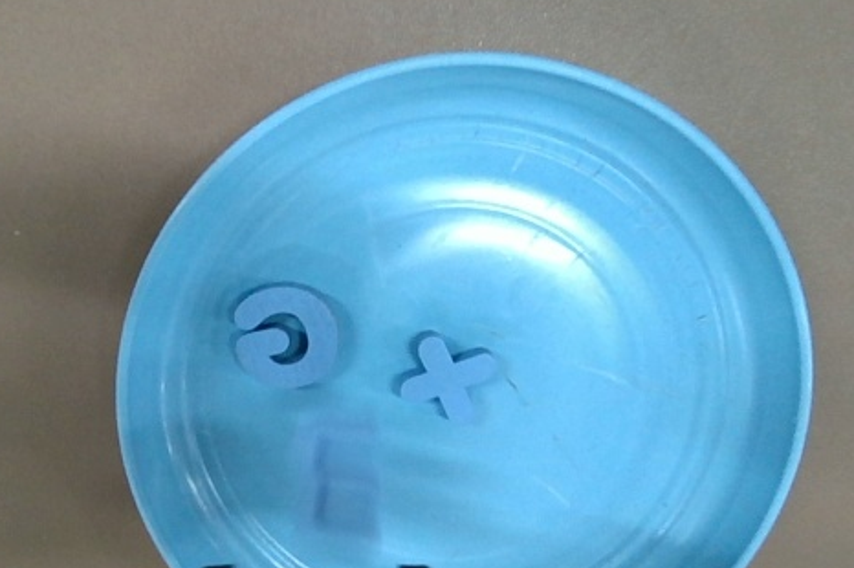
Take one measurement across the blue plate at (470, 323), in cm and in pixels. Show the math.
Physical span: about 19.3 cm
Opposite edges: (120, 427), (805, 314)
Span in the image = sqrt((805 - 120)^2 + (427 - 314)^2) = 694 px
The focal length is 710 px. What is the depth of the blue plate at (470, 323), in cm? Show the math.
Distance from the camera = focal length * physical span / span in the image = 710 * 19.3 / 694 = 19.7 cm
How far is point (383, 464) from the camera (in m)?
0.221
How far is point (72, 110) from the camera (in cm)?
20.2
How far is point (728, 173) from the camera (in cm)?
18.1
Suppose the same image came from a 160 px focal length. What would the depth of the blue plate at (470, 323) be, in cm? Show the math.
Distance from the camera = focal length * physical span / span in the image = 160 * 19.3 / 694 = 4.4 cm
